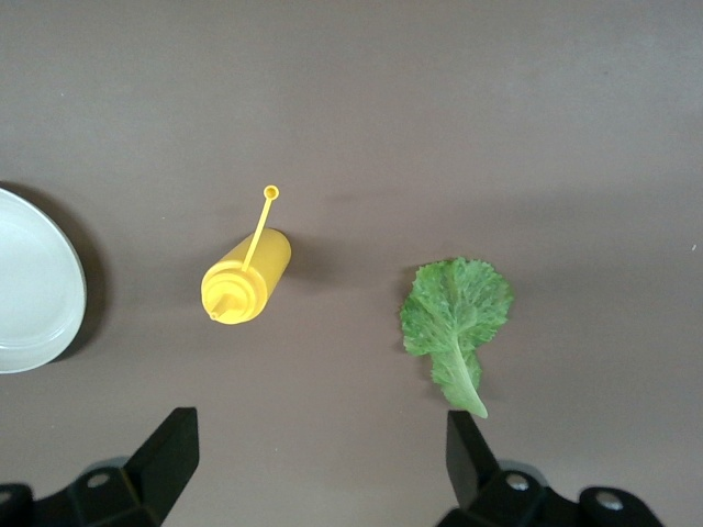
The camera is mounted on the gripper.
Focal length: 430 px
I want to know how far the spot at (109, 176) is from the camera. Measure in inches. 16.4 in
From this vantage point, how far off is the yellow squeeze bottle seen at (244, 280)? Measure in inches. 11.5 in
What is the true 3D distance from the yellow squeeze bottle seen at (244, 280) to the spot at (167, 249)? Measure in inches. 7.4 in
Range to the spot at (365, 115)? Measure in inches. 16.0 in
Say whether the green lettuce leaf seen at (456, 318) is located less than 7 in from the camera that shot this. Return a boolean. False
Estimate how far from the lens the spot at (14, 366) is. Measure in inches. 17.6 in
How far off is the spot at (167, 249) from whoever took this picture? Measure in inches. 17.2 in
What distance is the spot at (659, 131) from the camera at? Measure in inches. 16.4 in
